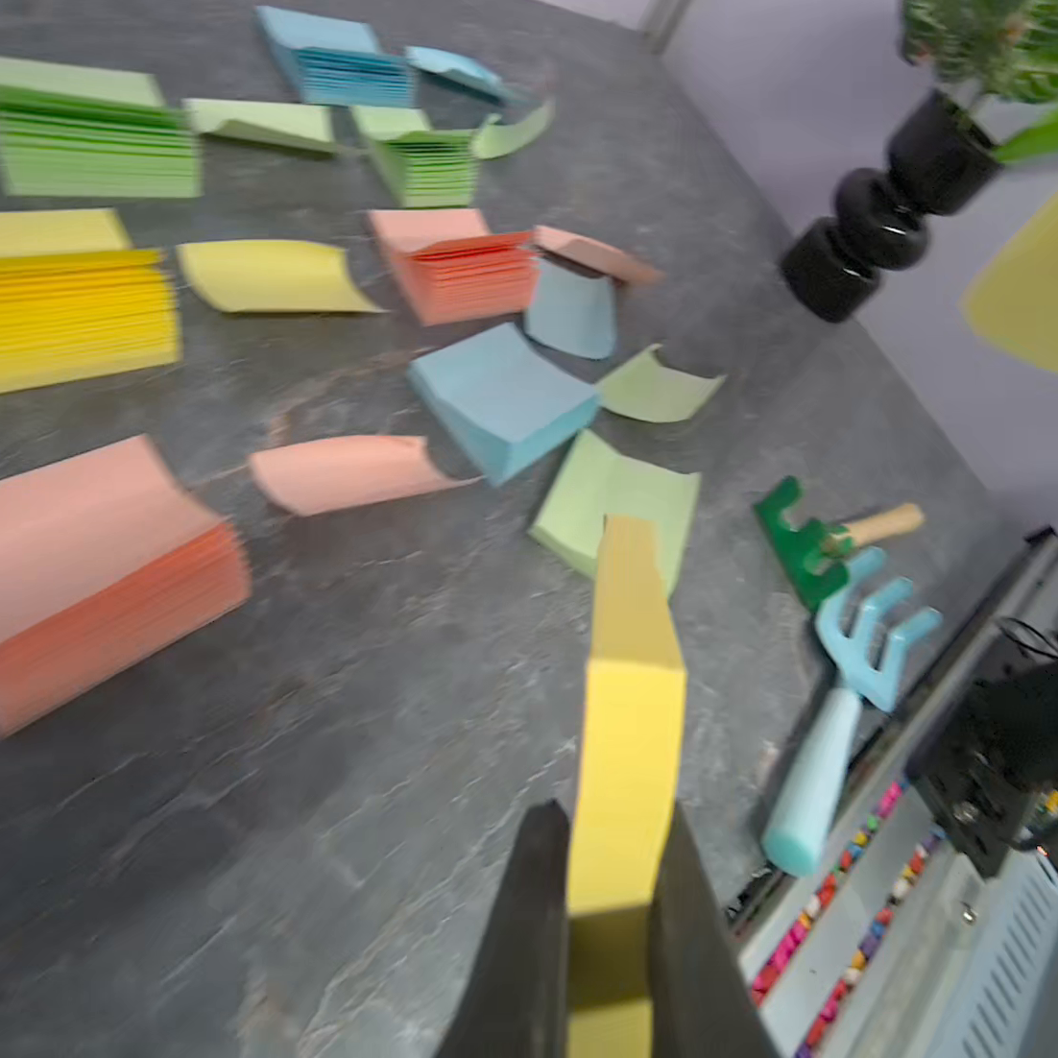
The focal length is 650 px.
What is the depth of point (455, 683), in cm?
27.4
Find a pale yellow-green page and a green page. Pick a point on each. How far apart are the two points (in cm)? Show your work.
Pale yellow-green page: pixel (258, 276), depth ≈ 32.3 cm
Green page: pixel (604, 484), depth ≈ 35.7 cm
Gap across the image ≈ 19.9 cm
Depth gap = 35.7 − 32.3 = 3.4 cm
Straight-line distance = √(gap across the image² + depth gap²) = √(19.9² + 3.4²) = 20.2 cm
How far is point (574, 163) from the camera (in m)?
0.55
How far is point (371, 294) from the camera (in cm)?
36.1
